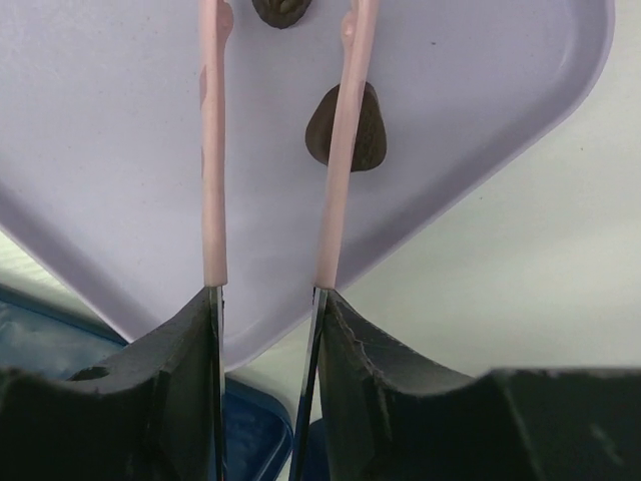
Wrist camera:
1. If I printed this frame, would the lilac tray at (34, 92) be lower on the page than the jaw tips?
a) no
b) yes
a)
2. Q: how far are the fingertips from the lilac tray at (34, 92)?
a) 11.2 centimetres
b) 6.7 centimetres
a)
